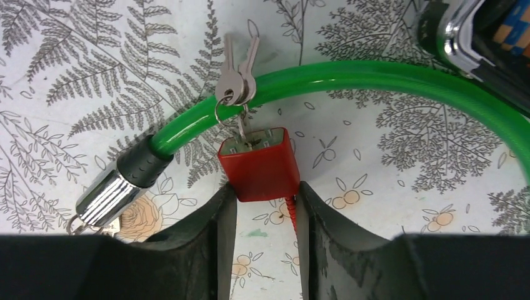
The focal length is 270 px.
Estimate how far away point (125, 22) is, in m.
0.117
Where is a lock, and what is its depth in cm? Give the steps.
Pixel: (258, 162)
Endpoints: (227, 176), (294, 158)
Size in pixels = √((294 − 227)² + (176 − 158)²) = 69 px
Actual size ≈ 3.3 cm
Distance = focal length × actual size ÷ size in pixels = 270 × 3.3 ÷ 69 = 12.9 cm
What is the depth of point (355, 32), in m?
0.118
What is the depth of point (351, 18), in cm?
11.6
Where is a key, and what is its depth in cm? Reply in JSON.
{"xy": [245, 67], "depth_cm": 11.5}
